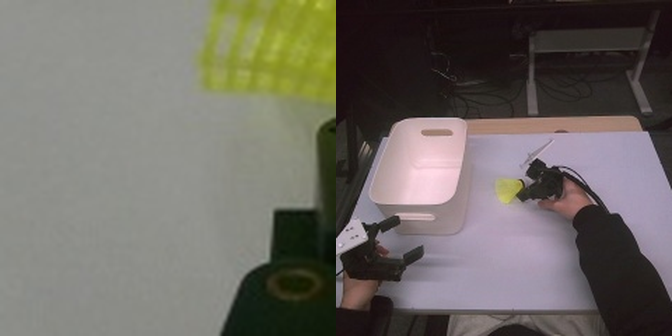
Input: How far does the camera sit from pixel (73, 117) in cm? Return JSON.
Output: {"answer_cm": 14.5}
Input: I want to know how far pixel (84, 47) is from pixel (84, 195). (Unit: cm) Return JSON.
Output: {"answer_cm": 3.1}
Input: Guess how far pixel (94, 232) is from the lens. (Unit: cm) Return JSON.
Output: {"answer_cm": 13.6}
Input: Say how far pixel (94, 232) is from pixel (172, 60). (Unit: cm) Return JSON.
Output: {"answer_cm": 3.6}
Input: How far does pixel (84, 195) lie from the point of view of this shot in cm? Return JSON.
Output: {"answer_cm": 13.9}
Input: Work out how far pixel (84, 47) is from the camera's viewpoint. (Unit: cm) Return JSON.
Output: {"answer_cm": 14.9}
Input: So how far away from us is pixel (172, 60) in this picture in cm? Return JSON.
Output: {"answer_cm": 14.2}
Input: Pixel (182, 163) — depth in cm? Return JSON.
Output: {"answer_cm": 13.4}
